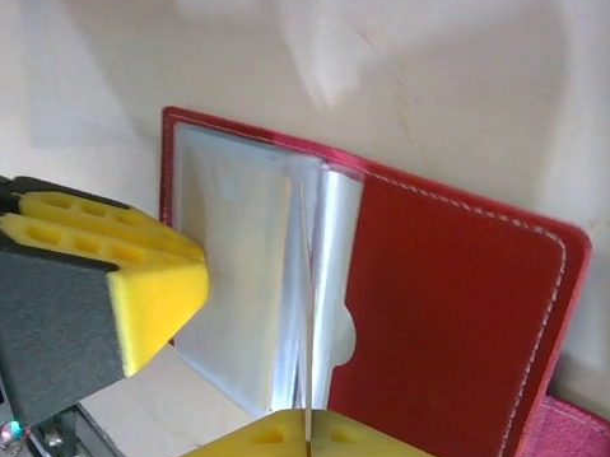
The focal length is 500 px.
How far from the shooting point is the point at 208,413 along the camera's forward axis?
8.73 inches

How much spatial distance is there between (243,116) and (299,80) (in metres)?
0.028

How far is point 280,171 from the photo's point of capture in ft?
0.482

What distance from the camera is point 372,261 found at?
5.32 inches

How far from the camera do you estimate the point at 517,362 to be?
0.110 metres

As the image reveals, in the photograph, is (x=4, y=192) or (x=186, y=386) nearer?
(x=4, y=192)

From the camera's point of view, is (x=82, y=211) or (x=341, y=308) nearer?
(x=341, y=308)

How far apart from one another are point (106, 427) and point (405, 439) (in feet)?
0.816

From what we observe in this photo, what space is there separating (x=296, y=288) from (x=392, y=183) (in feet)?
0.153

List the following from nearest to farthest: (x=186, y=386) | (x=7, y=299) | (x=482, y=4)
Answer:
(x=482, y=4), (x=7, y=299), (x=186, y=386)

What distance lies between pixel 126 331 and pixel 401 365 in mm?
79

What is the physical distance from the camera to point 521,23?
0.347ft

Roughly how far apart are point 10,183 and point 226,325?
0.086 meters

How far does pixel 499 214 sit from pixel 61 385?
128 mm

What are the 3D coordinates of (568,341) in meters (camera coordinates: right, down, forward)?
(0.058, 0.025, 0.108)

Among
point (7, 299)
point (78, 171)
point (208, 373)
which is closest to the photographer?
point (7, 299)

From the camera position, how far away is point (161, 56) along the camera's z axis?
0.200 meters

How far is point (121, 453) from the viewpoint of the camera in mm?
305

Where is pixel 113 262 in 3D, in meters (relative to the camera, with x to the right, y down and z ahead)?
(-0.055, 0.010, 0.144)

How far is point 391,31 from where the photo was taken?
0.418 feet

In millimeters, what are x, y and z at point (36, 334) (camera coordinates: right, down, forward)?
(-75, 29, 136)

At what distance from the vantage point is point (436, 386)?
12.6 centimetres

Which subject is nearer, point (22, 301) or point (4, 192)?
point (22, 301)
